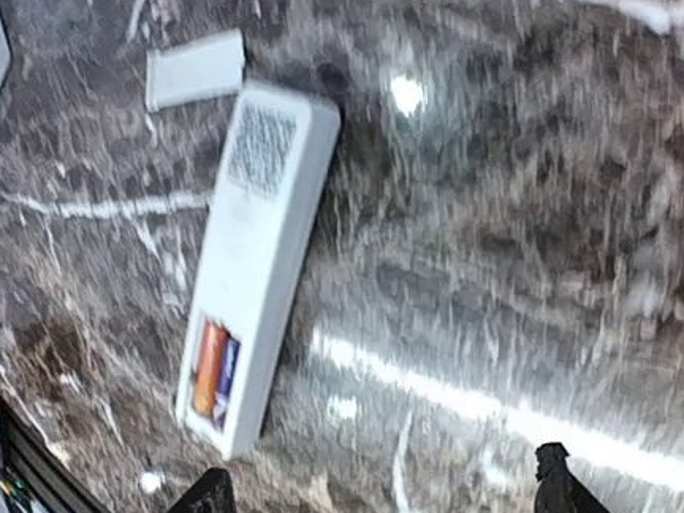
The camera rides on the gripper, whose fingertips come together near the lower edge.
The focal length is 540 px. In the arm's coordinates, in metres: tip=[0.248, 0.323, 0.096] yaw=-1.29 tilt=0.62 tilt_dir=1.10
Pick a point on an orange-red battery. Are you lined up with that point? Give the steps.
Orange-red battery: at (216, 336)
Spot straight below the gripper: (506, 371)
Error right in the picture ≈ -0.109 m
Error up in the picture ≈ 0.002 m
Picture right, in the arm's axes = (cos(yaw), sin(yaw)) = (cos(-1.29), sin(-1.29)) = (0.277, -0.961)
Picture up, in the arm's axes = (-sin(yaw), cos(yaw)) = (0.961, 0.277)
Move = error right × picture right + error up × picture up = -0.109 × (0.277, -0.961) + 0.002 × (0.961, 0.277) = (-0.028, 0.105) m
New position = tip + move = (0.248, 0.323) + (-0.028, 0.105) = (0.220, 0.428) m
Distance to move = √((-0.028)² + 0.105²) = 0.109 m
Lined up (within 0.02 m)? 0.109 ≥ 0.02, so no
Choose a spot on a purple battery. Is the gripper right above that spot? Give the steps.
Purple battery: at (224, 391)
Spot straight below the gripper: (506, 371)
Error right in the picture ≈ -0.106 m
Error up in the picture ≈ -0.020 m
Picture right, in the arm's axes = (cos(yaw), sin(yaw)) = (cos(-1.29), sin(-1.29)) = (0.277, -0.961)
Picture up, in the arm's axes = (-sin(yaw), cos(yaw)) = (0.961, 0.277)
Move = error right × picture right + error up × picture up = -0.106 × (0.277, -0.961) + (-0.020) × (0.961, 0.277) = (-0.049, 0.096) m
New position = tip + move = (0.248, 0.323) + (-0.049, 0.096) = (0.199, 0.419) m
Distance to move = √((-0.049)² + 0.096²) = 0.108 m
Lined up (within 0.02 m)? 0.108 ≥ 0.02, so no
